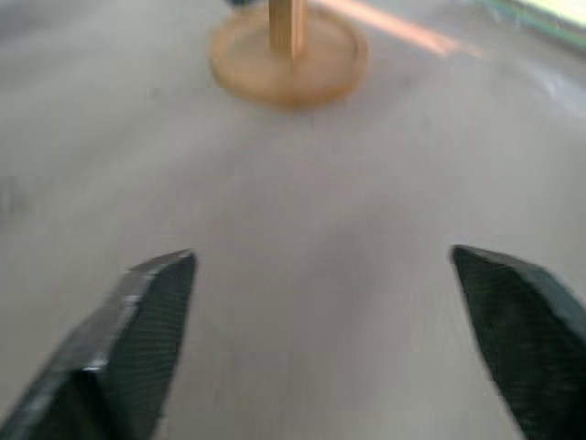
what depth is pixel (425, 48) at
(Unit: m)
0.296

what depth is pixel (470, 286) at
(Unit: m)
0.093

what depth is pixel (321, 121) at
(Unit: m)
0.247

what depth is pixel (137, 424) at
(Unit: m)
0.065

